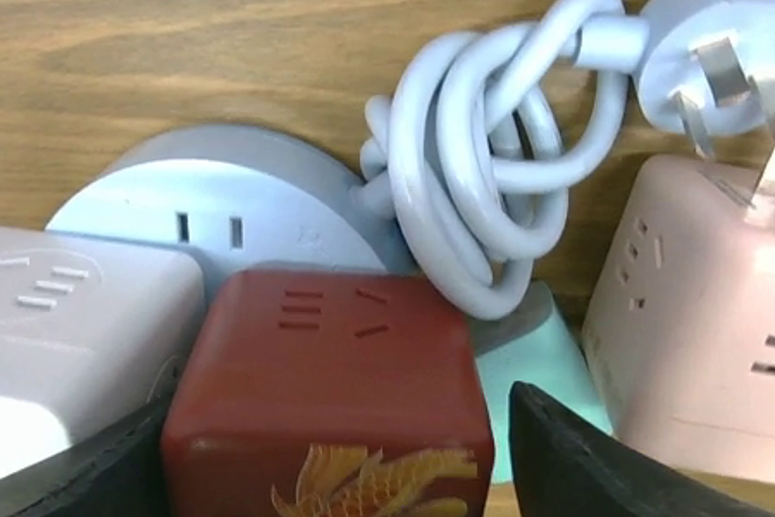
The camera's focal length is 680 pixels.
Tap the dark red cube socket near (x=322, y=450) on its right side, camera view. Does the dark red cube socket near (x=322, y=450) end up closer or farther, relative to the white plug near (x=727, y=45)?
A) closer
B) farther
B)
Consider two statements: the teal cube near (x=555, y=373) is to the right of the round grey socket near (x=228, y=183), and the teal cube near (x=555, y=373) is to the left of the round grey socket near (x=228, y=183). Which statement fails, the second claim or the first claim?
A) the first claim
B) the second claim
B)
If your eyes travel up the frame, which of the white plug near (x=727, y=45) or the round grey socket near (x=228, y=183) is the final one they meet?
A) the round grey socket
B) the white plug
B)
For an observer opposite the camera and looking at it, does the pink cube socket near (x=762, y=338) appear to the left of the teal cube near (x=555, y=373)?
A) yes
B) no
A)
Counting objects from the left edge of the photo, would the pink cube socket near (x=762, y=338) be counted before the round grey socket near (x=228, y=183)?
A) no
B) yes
A)
